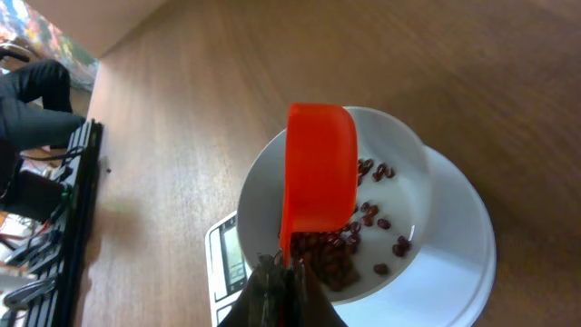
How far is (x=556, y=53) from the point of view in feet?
0.76

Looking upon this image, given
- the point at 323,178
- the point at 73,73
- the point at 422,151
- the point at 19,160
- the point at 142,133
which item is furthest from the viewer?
the point at 73,73

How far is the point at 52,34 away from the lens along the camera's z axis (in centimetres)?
224.6

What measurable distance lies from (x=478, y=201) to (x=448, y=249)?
3.5 cm

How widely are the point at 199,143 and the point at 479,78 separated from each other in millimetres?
326

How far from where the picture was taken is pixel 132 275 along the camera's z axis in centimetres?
34.0

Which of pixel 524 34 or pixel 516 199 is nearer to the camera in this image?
pixel 516 199

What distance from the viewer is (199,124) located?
0.42 meters

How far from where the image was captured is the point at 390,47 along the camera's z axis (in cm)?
31.8

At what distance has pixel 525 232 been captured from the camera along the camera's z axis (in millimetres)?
186

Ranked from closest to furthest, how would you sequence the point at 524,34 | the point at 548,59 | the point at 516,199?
the point at 516,199
the point at 548,59
the point at 524,34

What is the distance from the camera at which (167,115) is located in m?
0.48

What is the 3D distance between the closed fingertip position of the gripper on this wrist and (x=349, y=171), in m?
0.04

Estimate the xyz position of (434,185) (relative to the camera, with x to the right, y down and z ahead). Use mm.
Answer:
(71, 11, 142)

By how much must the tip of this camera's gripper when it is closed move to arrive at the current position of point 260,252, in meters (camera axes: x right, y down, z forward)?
(-0.016, 0.021, 0.087)

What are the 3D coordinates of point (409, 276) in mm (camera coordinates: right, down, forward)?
(71, 66, 170)

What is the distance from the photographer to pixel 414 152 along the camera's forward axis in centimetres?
16.4

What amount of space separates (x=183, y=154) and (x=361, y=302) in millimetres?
311

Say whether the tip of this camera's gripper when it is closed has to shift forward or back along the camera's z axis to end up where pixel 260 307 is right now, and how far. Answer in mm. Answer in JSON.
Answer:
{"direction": "back", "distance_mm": 29}

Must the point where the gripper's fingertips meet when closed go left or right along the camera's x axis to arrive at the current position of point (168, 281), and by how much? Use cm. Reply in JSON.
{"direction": "left", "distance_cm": 12.6}

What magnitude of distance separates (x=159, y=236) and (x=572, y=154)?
387 mm

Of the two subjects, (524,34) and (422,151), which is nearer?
(422,151)

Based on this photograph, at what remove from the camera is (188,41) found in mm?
586

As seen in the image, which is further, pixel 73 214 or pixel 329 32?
pixel 73 214

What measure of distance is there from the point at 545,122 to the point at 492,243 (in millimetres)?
110

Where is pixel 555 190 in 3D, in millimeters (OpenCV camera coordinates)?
(174, 18, 190)

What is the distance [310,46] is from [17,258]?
1.644ft
